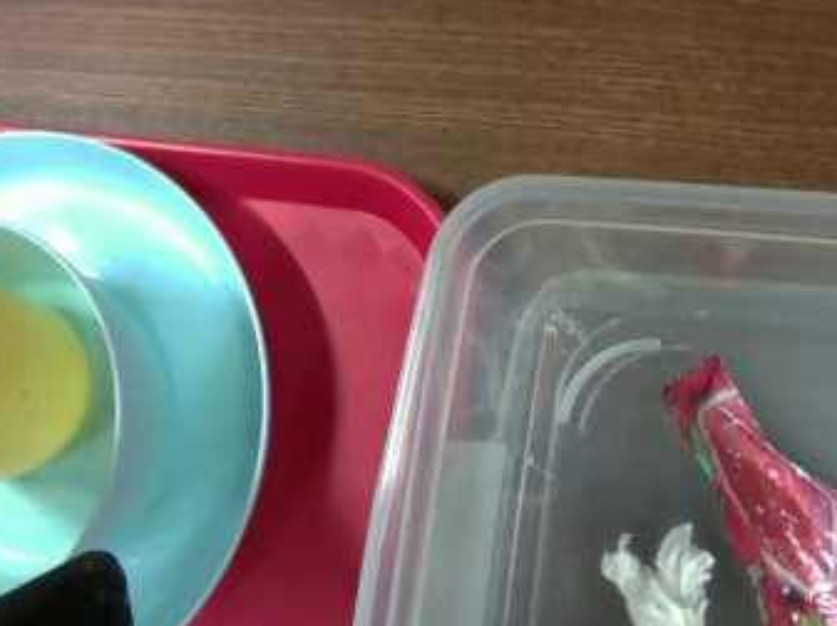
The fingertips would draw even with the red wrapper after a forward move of 93 mm.
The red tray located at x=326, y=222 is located 191 mm from the end effector's fingertips.
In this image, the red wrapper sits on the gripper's right.
